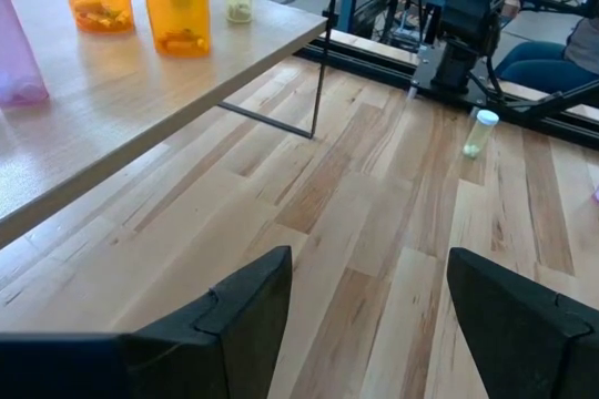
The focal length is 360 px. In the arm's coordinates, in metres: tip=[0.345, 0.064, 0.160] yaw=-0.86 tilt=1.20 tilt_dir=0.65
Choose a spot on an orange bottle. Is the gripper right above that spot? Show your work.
Orange bottle: pixel (178, 16)
Going straight down, the gripper lands: below the image
Gap right in the image ≈ -0.124 m
Gap up in the image ≈ 0.191 m
Image right, in the arm's axes = (cos(yaw), sin(yaw)) = (cos(-0.86), sin(-0.86)) = (0.652, -0.758)
Image up, in the arm's axes = (-sin(yaw), cos(yaw)) = (0.758, 0.652)
Move = gap right · image right + gap up · image up = -0.124 · (0.652, -0.758) + 0.191 · (0.758, 0.652) = (0.064, 0.219) m
Goal = tip + move = (0.345, 0.064) + (0.064, 0.219) = (0.409, 0.283) m
Length of the move = √(0.064² + 0.219²) = 0.228 m
Lined up (within 0.02 m)? 0.228 ≥ 0.02, so no
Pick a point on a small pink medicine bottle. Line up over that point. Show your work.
Small pink medicine bottle: pixel (14, 81)
Going straight down, the gripper lands: below the image
Gap right in the image ≈ -0.177 m
Gap up in the image ≈ 0.105 m
Image right, in the arm's axes = (cos(yaw), sin(yaw)) = (cos(-0.86), sin(-0.86)) = (0.652, -0.758)
Image up, in the arm's axes = (-sin(yaw), cos(yaw)) = (0.758, 0.652)
Move = gap right · image right + gap up · image up = -0.177 · (0.652, -0.758) + 0.105 · (0.758, 0.652) = (-0.036, 0.203) m
Goal = tip + move = (0.345, 0.064) + (-0.036, 0.203) = (0.309, 0.267) m
Length of the move = √((-0.036)² + 0.203²) = 0.206 m
Lined up before moving (within 0.02 m)? 0.206 ≥ 0.02, so no
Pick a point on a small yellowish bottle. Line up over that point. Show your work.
Small yellowish bottle: pixel (488, 118)
Going straight down, the gripper lands: below the image
Gap right in the image ≈ 0.198 m
Gap up in the image ≈ 0.355 m
Image right, in the arm's axes = (cos(yaw), sin(yaw)) = (cos(-0.86), sin(-0.86)) = (0.652, -0.758)
Image up, in the arm's axes = (-sin(yaw), cos(yaw)) = (0.758, 0.652)
Move = gap right · image right + gap up · image up = 0.198 · (0.652, -0.758) + 0.355 · (0.758, 0.652) = (0.398, 0.081) m
Goal = tip + move = (0.345, 0.064) + (0.398, 0.081) = (0.743, 0.145) m
Length of the move = √(0.398² + 0.081²) = 0.406 m
Lined up before moving (within 0.02 m)? 0.406 ≥ 0.02, so no
